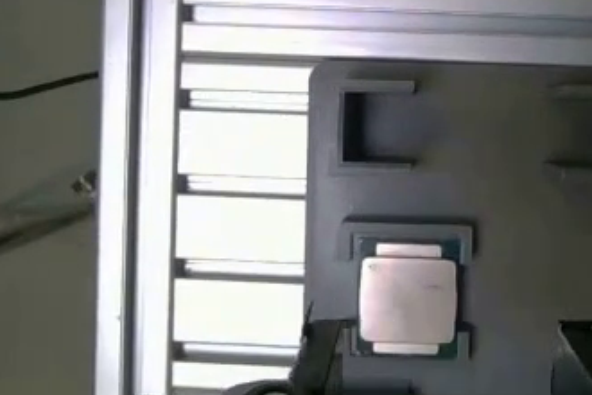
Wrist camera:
Question: Looking at the picture, what's the actual width of the small square silvery cpu at (406,298)?
Answer: about 1.7 inches

Question: Depth reading at the small square silvery cpu at (406,298)?
Answer: about 12.2 inches

